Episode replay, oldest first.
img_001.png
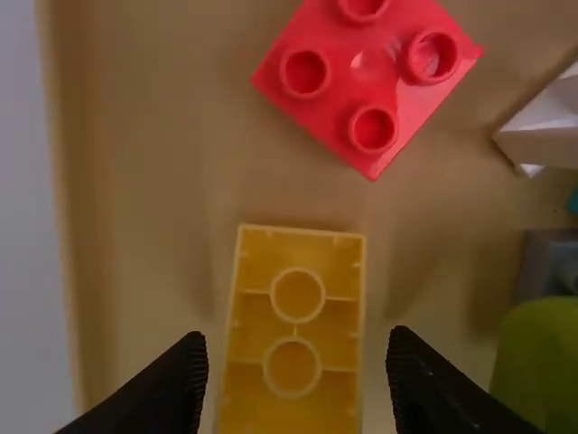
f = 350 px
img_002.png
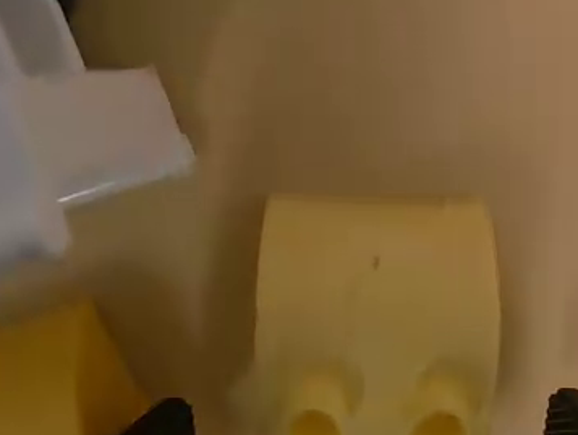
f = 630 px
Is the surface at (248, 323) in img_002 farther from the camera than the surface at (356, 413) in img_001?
yes
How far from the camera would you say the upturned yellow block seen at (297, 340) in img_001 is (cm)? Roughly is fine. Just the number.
8
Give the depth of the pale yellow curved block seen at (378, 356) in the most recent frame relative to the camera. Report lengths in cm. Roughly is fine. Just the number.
8
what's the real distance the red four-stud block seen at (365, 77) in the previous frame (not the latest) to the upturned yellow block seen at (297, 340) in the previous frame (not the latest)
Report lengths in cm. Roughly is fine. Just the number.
6
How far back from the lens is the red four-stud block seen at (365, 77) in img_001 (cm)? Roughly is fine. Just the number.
7
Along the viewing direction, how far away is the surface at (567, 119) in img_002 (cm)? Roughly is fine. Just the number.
9
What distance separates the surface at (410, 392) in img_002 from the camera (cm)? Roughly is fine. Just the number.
8
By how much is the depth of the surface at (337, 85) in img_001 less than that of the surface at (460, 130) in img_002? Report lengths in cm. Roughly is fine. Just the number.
2
